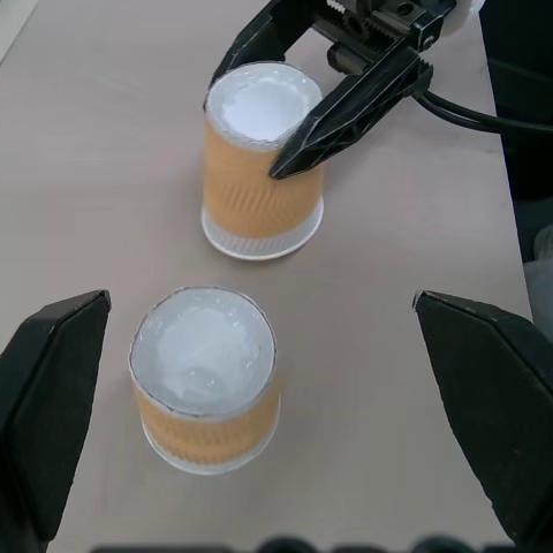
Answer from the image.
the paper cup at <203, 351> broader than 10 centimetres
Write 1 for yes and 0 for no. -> 0
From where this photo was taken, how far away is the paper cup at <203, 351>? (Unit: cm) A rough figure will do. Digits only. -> 16
